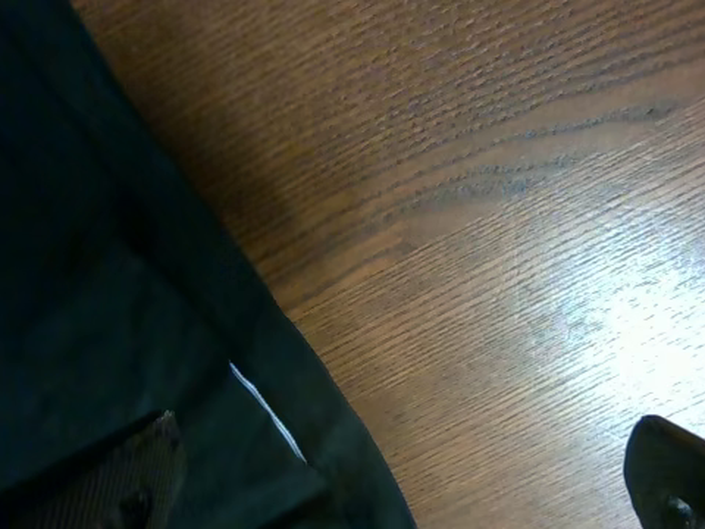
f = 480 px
- Is the gripper to the left of the black cloth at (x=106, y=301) in the image?
A: No B: Yes
- A
- If the hand keeps moving straight where it points, how far until the fingertips are level with the black cloth?
A: 63 mm B: 32 mm C: 16 mm
- A
